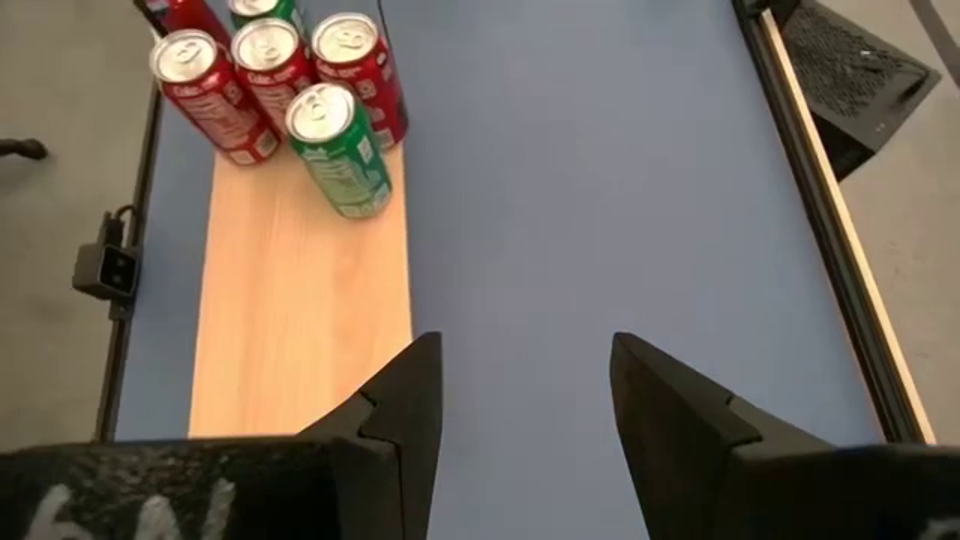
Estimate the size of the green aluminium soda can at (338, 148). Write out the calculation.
True span ≈ 12.8 cm
Edges: (308, 87), (372, 215)
Apparent span = √((372 - 308)² + (215 - 87)²) = 143 px
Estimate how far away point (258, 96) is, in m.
0.420
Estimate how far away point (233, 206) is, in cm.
48.5
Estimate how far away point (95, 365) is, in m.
1.284
